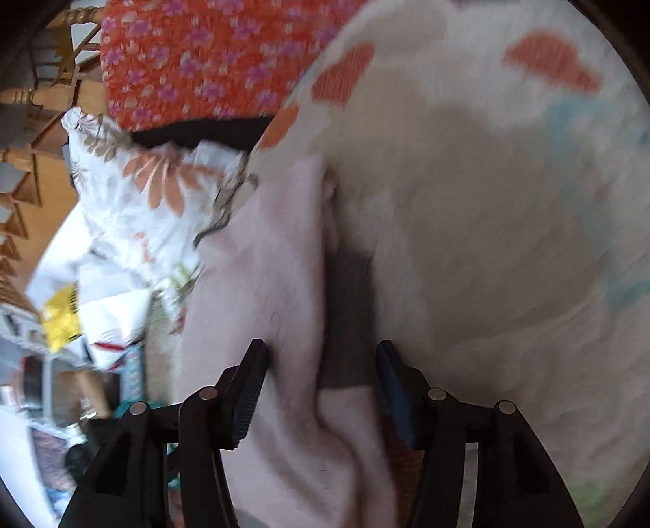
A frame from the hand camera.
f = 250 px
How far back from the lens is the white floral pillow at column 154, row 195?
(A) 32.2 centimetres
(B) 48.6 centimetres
(A)
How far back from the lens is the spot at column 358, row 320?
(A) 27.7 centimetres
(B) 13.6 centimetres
(B)
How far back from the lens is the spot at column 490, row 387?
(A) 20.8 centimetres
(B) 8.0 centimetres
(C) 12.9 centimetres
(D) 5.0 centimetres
(B)
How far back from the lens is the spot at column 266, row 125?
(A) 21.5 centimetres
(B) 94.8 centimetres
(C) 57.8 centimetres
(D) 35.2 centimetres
(D)
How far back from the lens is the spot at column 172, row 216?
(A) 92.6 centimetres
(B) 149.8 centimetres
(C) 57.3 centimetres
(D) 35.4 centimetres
(D)
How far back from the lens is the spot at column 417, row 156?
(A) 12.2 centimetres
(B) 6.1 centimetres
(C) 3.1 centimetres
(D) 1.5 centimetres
(A)
